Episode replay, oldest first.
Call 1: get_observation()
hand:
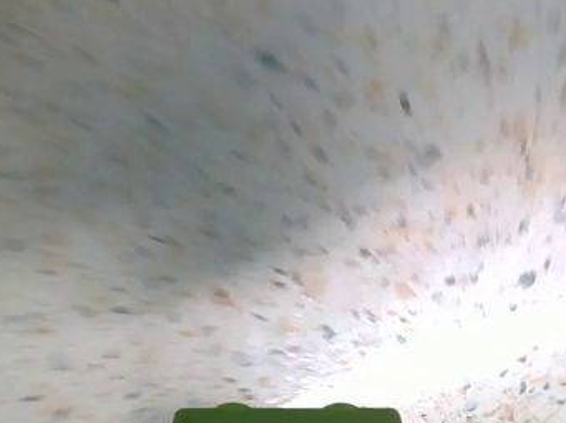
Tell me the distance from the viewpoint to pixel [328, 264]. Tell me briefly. Roughly 0.142m from the viewpoint.
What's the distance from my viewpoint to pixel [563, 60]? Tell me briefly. About 0.132m from the camera.
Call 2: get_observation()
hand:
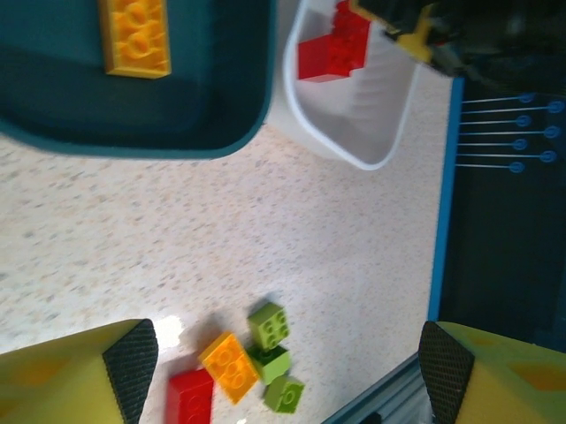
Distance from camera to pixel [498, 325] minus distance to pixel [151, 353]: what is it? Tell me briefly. The gap is 0.499m.
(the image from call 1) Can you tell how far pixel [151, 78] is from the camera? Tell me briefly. Approximately 0.131m.
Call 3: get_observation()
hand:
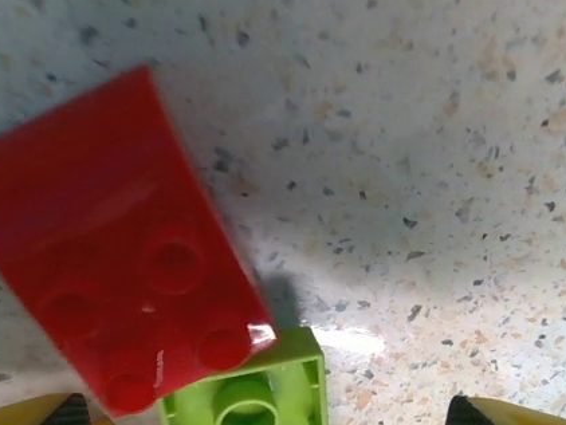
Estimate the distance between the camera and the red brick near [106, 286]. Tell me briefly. Roughly 0.076m from the viewpoint.
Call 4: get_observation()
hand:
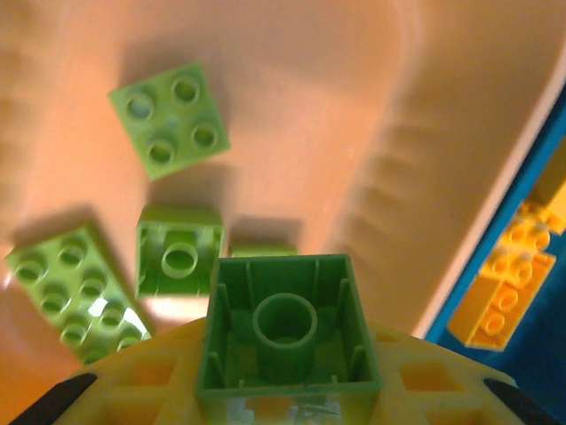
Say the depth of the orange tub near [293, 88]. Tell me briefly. The depth is 0.145m.
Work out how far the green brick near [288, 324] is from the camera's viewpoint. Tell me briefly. It's roughly 0.087m from the lens.
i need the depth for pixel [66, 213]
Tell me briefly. I'd estimate 0.137m.
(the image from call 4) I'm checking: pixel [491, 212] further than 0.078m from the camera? yes
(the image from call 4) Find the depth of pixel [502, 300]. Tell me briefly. I'd estimate 0.194m.
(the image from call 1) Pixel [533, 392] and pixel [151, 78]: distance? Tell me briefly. Around 0.112m, point to point.
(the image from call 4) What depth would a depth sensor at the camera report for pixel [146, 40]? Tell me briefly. The camera is 0.125m from pixel [146, 40].
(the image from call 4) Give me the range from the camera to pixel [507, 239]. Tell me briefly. 0.152m from the camera.
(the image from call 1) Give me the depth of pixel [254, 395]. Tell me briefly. About 0.149m from the camera.
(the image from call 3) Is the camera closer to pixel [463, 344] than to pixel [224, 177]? no
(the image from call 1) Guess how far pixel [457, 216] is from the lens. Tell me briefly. Around 0.139m.
